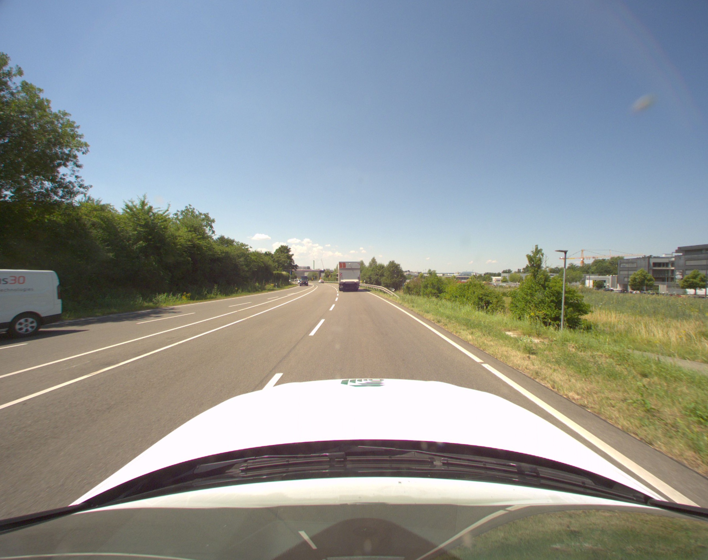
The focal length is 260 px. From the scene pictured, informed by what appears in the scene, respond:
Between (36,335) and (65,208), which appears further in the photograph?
(65,208)

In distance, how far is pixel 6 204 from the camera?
12975mm

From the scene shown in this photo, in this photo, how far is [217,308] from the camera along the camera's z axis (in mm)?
15199

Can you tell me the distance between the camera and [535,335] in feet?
23.2

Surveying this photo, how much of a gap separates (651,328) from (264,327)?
2044 cm

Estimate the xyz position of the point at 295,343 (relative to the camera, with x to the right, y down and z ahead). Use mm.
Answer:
(-1558, 1583, 6550)

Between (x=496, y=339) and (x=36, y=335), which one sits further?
(x=36, y=335)

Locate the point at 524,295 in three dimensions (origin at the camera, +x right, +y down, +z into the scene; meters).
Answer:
(12.28, 1.28, 19.68)

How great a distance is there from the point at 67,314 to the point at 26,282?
1.44 m

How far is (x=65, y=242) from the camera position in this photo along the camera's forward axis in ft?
47.3

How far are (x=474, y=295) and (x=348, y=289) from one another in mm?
14219

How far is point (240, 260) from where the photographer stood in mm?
33554

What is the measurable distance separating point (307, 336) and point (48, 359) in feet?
17.2

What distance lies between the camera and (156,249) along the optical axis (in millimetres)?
22302

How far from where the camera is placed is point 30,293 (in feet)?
25.3

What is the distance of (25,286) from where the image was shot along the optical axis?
25.0 ft

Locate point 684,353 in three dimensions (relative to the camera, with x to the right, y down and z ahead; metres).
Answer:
(13.02, 2.95, 10.61)

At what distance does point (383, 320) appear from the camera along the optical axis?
9918mm

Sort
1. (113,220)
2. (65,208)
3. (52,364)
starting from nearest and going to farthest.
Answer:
1. (52,364)
2. (65,208)
3. (113,220)

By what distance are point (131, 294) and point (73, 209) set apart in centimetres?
655

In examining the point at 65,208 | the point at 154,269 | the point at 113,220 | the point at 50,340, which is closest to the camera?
the point at 50,340

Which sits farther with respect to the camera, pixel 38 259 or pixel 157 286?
pixel 157 286

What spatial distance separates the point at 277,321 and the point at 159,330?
3.61 meters
